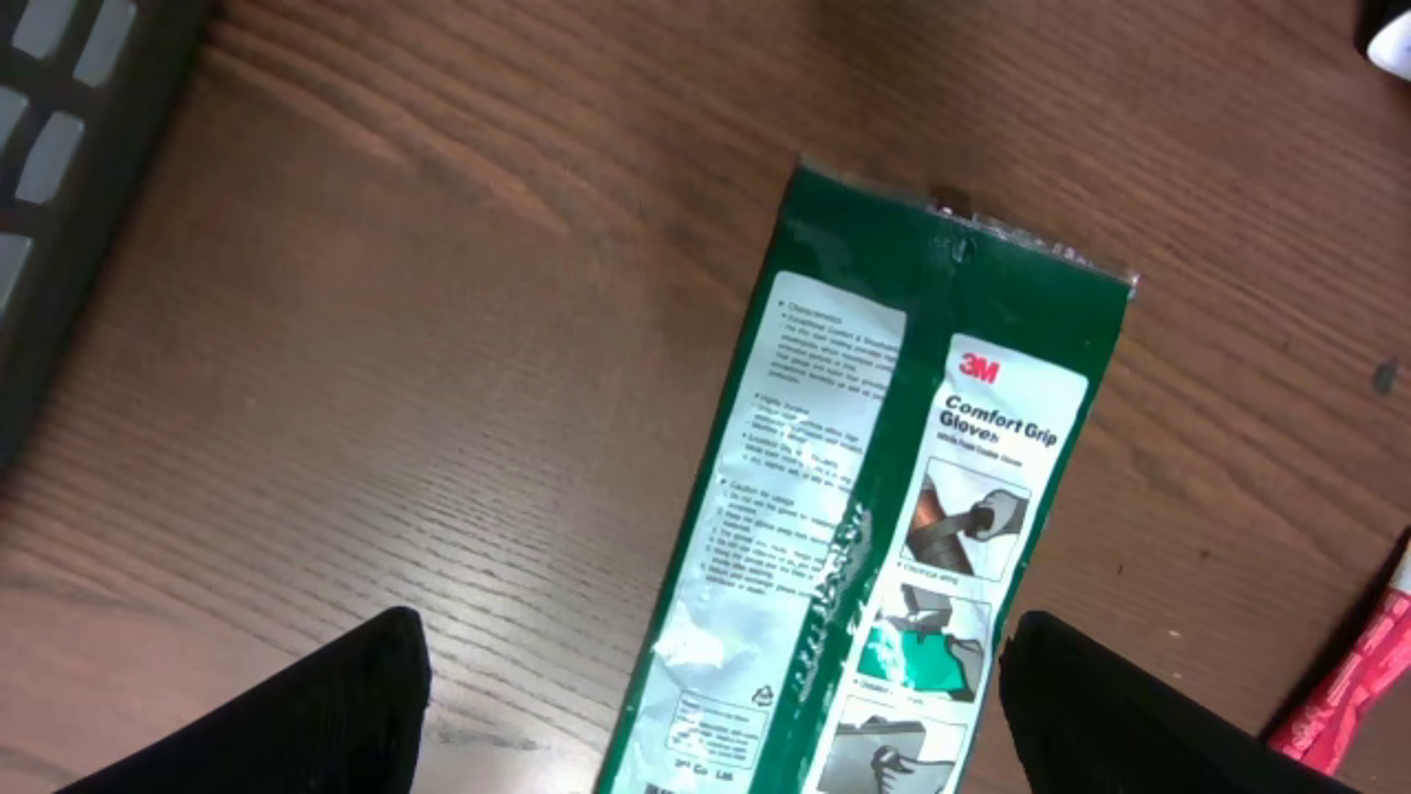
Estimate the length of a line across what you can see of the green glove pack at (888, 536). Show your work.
Physical size ≈ 13.3 cm
Edges: (697, 476), (1019, 578)
Size in the image = √((1019 - 697)² + (578 - 476)²) = 338 px
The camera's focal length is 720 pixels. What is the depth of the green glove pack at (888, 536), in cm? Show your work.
Distance = focal length × physical size / size in the image = 720 × 13.3 / 338 = 28.3 cm
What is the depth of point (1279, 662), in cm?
30.1
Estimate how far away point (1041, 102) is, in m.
0.28
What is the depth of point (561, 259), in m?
0.26
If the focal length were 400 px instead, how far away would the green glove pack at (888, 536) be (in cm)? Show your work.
Distance = focal length × physical size / size in the image = 400 × 13.3 / 338 = 15.7 cm
